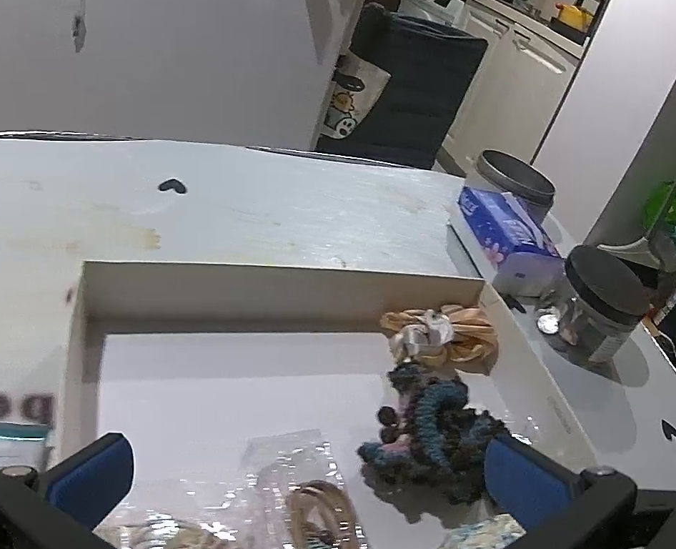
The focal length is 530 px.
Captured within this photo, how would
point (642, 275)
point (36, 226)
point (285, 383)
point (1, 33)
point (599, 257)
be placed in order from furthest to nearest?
point (642, 275) > point (1, 33) > point (599, 257) > point (36, 226) > point (285, 383)

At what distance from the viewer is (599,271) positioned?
47.2 centimetres

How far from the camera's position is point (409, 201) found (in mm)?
620

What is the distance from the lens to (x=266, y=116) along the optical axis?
1233 mm

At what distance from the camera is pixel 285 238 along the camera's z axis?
0.488m

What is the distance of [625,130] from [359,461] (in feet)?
5.700

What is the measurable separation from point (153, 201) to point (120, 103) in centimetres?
75.9

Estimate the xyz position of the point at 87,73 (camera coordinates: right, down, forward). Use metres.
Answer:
(-0.538, -0.449, 1.017)

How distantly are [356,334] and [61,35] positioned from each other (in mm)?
975

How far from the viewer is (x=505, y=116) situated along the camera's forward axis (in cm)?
222.6

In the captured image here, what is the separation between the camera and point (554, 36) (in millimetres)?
1913

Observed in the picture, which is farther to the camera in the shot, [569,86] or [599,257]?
[569,86]

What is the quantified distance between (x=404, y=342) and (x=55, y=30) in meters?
1.021

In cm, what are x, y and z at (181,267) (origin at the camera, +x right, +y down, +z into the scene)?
(-10.3, -0.5, 34.1)

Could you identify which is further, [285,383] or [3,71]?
[3,71]

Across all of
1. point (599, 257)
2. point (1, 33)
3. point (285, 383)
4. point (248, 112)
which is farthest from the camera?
point (248, 112)

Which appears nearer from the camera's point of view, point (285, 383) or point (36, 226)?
point (285, 383)

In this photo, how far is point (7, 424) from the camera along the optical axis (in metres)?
0.252

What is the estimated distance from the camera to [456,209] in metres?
0.596

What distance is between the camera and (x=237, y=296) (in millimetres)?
370

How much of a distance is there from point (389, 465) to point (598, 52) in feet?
6.344

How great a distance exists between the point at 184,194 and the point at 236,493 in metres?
0.309

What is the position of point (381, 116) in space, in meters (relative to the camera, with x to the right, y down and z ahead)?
(0.120, -0.423, 1.380)
